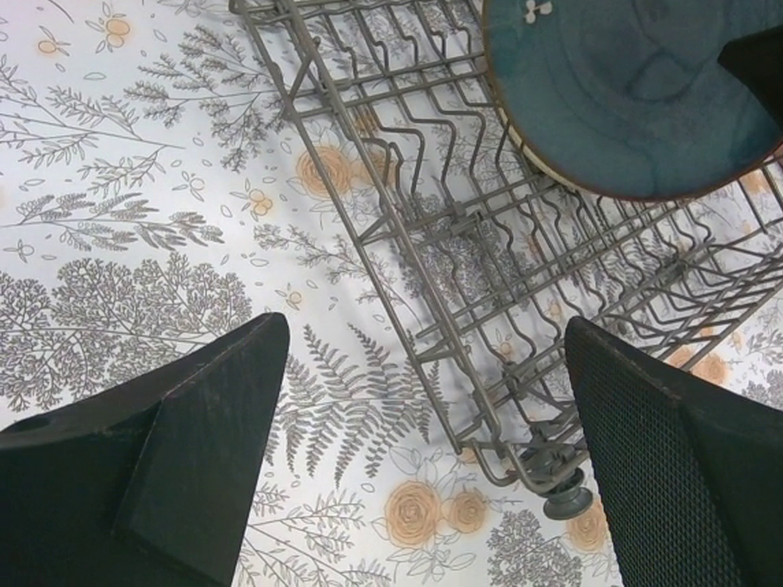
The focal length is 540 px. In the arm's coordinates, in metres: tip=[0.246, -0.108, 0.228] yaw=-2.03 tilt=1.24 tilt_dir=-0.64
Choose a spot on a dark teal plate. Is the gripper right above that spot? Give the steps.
Dark teal plate: pixel (612, 86)
Spot straight below the gripper: (262, 387)
Gap right in the image ≈ 0.180 m
Gap up in the image ≈ 0.193 m
Image right, in the arm's axes = (cos(yaw), sin(yaw)) = (cos(-2.03), sin(-2.03)) = (-0.443, -0.896)
Image up, in the arm's axes = (-sin(yaw), cos(yaw)) = (0.896, -0.443)
Move = gap right × image right + gap up × image up = 0.180 × (-0.443, -0.896) + 0.193 × (0.896, -0.443) = (0.093, -0.247) m
Goal = tip + move = (0.246, -0.108) + (0.093, -0.247) = (0.339, -0.355) m
Length of the move = √(0.093² + (-0.247)²) = 0.264 m
Lined up (within 0.02 m)? 0.264 ≥ 0.02, so no
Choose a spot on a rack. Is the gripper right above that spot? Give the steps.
Rack: pixel (360, 18)
Spot straight below the gripper: (262, 387)
Gap right in the image ≈ 0.042 m
Gap up in the image ≈ 0.281 m
Image right, in the arm's axes = (cos(yaw), sin(yaw)) = (cos(-2.03), sin(-2.03)) = (-0.443, -0.896)
Image up, in the arm's axes = (-sin(yaw), cos(yaw)) = (0.896, -0.443)
Move = gap right × image right + gap up × image up = 0.042 × (-0.443, -0.896) + 0.281 × (0.896, -0.443) = (0.233, -0.162) m
Goal = tip + move = (0.246, -0.108) + (0.233, -0.162) = (0.479, -0.270) m
Length of the move = √(0.233² + (-0.162)²) = 0.284 m
Lined up (within 0.02 m)? 0.284 ≥ 0.02, so no
